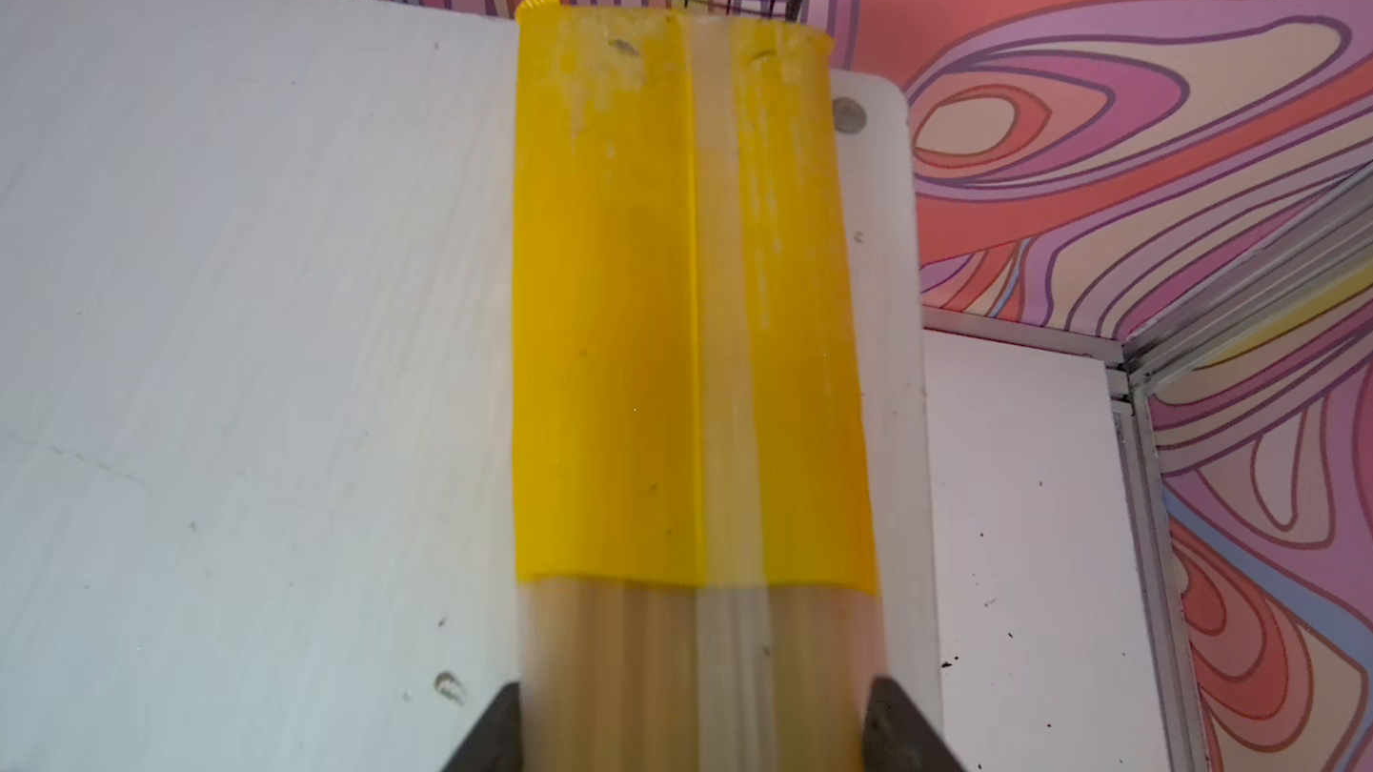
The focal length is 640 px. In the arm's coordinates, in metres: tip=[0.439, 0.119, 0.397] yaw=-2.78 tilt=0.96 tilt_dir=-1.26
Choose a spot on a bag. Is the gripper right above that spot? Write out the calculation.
Bag: pixel (679, 325)
Going straight down, the gripper lands at: (678, 716)
Gap right in the image ≈ -0.001 m
Gap up in the image ≈ 0.063 m
Image right, in the arm's axes = (cos(yaw), sin(yaw)) = (cos(-2.78), sin(-2.78)) = (-0.935, -0.354)
Image up, in the arm's axes = (-sin(yaw), cos(yaw)) = (0.354, -0.935)
Move = gap right · image right + gap up · image up = -0.001 · (-0.935, -0.354) + 0.063 · (0.354, -0.935) = (0.023, -0.059) m
Goal = tip + move = (0.439, 0.119) + (0.023, -0.059) = (0.462, 0.060) m
Distance to move = √(0.023² + (-0.059)²) = 0.063 m
Lined up (within 0.02 m)? 0.063 ≥ 0.02, so no
